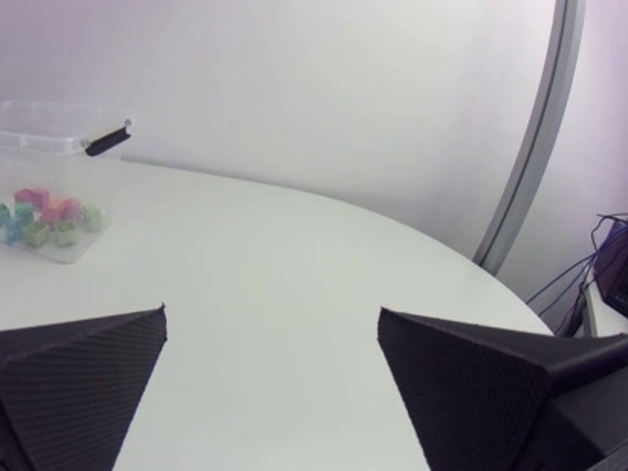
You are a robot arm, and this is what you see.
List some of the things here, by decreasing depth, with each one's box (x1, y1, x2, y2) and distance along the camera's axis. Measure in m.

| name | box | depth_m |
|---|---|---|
| small colored cube | [83, 203, 102, 232] | 0.439 |
| small colored cube | [21, 222, 50, 248] | 0.383 |
| small colored cube | [5, 217, 26, 245] | 0.382 |
| small colored cube | [55, 220, 78, 246] | 0.380 |
| small colored cube | [61, 199, 81, 220] | 0.372 |
| small colored cube | [14, 202, 34, 226] | 0.363 |
| small colored cube | [40, 199, 64, 225] | 0.361 |
| small colored cube | [29, 188, 50, 210] | 0.351 |

